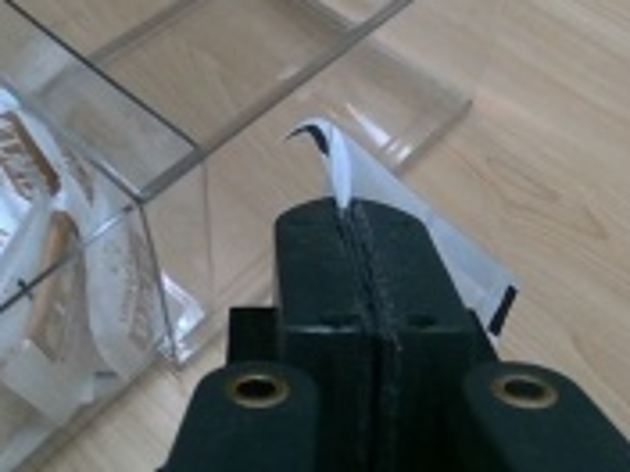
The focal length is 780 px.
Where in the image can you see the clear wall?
(55,37)

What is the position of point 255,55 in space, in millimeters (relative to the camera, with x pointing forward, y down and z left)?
(381, -89, 29)

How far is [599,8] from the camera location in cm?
41.0

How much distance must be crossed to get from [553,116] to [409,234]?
0.920ft

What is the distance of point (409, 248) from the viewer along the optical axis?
103 millimetres

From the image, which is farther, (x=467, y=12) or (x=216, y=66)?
(x=216, y=66)

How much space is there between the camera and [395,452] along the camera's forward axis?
0.264 ft

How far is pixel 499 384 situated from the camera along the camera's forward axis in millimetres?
74

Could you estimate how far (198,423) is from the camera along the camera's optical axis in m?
0.07

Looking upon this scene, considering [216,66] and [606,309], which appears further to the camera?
[216,66]

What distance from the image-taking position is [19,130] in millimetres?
280

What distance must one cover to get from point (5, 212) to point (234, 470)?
0.711 feet

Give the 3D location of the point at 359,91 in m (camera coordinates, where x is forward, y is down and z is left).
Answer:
(0.260, -0.048, -0.015)

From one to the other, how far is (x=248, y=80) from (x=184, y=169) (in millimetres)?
176

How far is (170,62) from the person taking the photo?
375 millimetres

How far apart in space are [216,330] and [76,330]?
62 millimetres

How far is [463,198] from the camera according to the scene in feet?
1.11

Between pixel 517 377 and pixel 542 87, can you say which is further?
pixel 542 87
